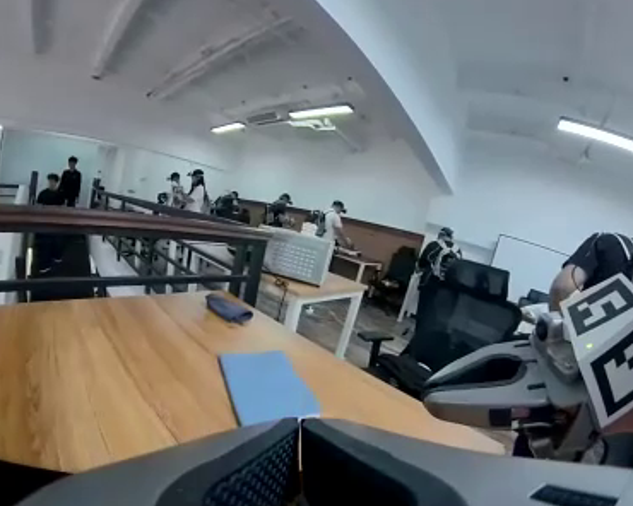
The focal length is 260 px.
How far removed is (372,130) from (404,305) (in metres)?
3.21

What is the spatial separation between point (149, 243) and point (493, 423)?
2.83 metres

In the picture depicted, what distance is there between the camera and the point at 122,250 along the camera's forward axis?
2936 millimetres

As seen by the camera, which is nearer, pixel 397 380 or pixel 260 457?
pixel 260 457

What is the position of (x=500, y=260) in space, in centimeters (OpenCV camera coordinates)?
(269.4, 4.3, 343.6)

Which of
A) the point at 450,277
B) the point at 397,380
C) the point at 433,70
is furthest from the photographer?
the point at 433,70

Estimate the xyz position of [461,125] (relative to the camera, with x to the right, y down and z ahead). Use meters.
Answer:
(2.011, -1.813, 3.310)

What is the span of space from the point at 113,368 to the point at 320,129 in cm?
461.6

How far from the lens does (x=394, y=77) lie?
5.513 feet

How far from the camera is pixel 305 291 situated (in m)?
1.34

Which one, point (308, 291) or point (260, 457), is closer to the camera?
point (260, 457)

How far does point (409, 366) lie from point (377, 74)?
5.758 feet

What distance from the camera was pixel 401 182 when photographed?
14.551 feet

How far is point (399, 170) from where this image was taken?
4454 mm

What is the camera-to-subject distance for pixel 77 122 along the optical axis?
3.62 meters

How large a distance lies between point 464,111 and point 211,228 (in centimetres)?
393.4

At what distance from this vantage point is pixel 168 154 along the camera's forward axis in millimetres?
5181

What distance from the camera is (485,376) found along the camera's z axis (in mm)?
212

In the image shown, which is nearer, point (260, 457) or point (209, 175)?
point (260, 457)

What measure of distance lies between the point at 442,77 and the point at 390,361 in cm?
285.4

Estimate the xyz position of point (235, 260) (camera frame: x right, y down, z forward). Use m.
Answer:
(-0.416, 0.034, 1.291)

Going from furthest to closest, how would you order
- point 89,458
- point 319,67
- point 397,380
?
point 319,67 → point 397,380 → point 89,458

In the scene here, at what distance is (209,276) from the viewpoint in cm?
103.5
